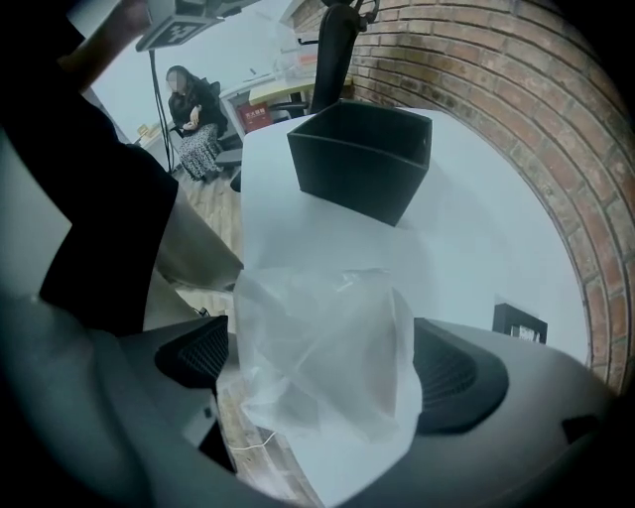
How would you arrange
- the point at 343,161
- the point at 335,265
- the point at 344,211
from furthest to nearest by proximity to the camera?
the point at 344,211 → the point at 335,265 → the point at 343,161

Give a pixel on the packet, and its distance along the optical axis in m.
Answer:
(332, 326), 0.115 m

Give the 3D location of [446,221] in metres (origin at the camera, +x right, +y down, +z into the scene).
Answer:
(0.149, -0.033, 0.141)

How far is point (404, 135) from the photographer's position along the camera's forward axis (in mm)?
147

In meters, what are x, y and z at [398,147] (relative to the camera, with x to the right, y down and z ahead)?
(0.107, -0.137, 0.162)

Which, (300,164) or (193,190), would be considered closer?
(300,164)

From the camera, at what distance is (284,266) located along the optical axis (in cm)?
14.1

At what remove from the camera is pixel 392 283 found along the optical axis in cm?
12.4

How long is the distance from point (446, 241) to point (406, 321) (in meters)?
0.097

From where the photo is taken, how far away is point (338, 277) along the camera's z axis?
5.05 inches

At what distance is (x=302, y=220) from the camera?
160 mm

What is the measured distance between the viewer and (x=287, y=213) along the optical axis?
166mm

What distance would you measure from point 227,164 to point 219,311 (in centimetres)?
86.8

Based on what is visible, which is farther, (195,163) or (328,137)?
(195,163)

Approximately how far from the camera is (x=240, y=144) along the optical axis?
1638 millimetres

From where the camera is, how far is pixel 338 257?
0.140 m

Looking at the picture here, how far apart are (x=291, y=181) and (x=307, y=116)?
23.2 cm

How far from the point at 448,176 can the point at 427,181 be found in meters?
0.051
